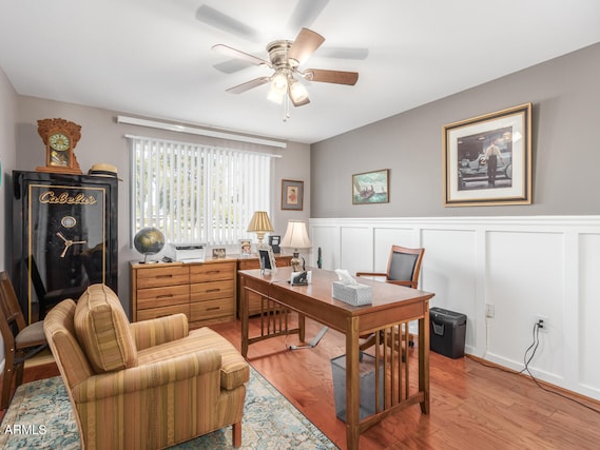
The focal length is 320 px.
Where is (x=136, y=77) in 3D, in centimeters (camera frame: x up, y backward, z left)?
(133, -295, 147)

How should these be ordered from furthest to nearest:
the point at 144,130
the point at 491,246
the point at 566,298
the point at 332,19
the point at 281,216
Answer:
the point at 281,216
the point at 144,130
the point at 491,246
the point at 566,298
the point at 332,19

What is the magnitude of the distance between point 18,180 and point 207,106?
187cm

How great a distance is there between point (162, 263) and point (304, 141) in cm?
286

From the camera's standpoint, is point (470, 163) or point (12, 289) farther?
point (470, 163)

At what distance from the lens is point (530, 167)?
263 cm

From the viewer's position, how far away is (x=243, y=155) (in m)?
4.74

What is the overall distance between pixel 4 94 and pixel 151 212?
169cm

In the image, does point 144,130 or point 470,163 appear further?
point 144,130

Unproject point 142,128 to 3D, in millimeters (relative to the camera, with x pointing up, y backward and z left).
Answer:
(1191, -4027, 1926)

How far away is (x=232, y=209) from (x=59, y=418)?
2986 mm

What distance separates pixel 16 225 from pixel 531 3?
13.8 ft

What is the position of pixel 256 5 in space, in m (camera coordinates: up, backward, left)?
(1.32, -1.95, 0.26)

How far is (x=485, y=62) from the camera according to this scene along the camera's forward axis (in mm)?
2575

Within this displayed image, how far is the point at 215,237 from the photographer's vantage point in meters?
4.52

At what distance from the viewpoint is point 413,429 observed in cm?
200

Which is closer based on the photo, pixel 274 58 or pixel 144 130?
pixel 274 58

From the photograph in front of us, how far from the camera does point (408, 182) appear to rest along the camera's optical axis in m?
3.74

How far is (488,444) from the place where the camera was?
1.86 m

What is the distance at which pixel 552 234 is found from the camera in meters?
2.52

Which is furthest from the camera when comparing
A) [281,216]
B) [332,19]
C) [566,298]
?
[281,216]

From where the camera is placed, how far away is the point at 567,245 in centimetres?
242

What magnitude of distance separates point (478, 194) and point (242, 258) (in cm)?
282
